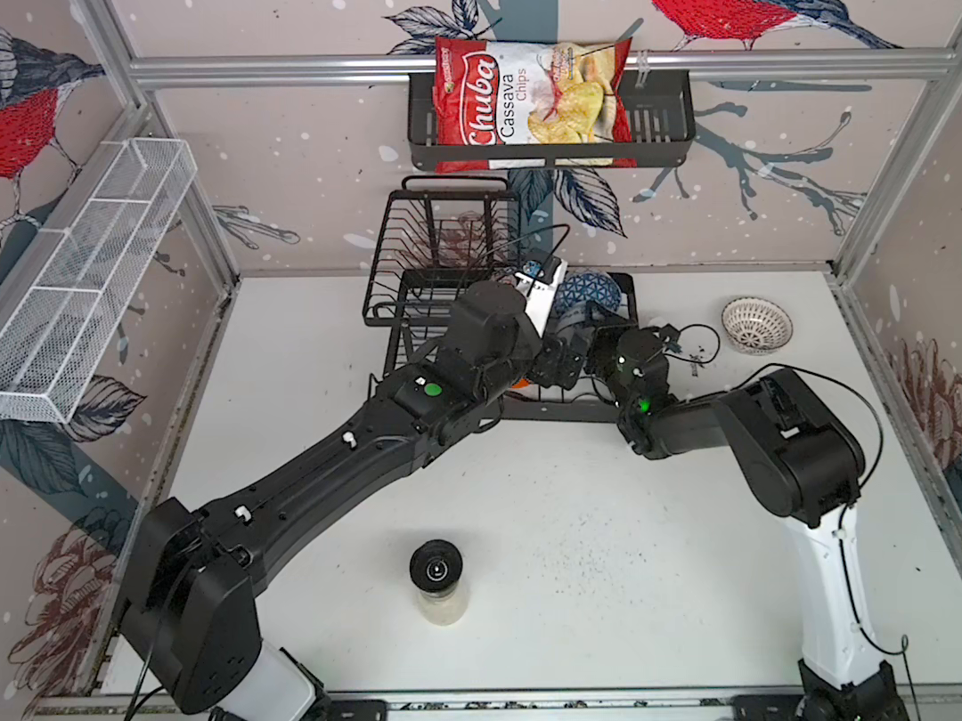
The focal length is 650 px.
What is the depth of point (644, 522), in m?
0.924
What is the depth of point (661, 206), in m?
1.197
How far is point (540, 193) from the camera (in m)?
1.178
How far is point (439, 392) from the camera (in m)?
0.583
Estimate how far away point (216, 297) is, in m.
1.273
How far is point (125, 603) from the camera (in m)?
0.459
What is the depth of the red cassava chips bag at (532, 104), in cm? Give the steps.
Edge pixels: (530, 41), (535, 167)
Real size ≈ 16.8 cm
Size in pixels = √((535 - 530)² + (167 - 41)²) = 126 px
Depth = focal length × real size / size in pixels = 650 × 16.8 / 126 = 86.7 cm
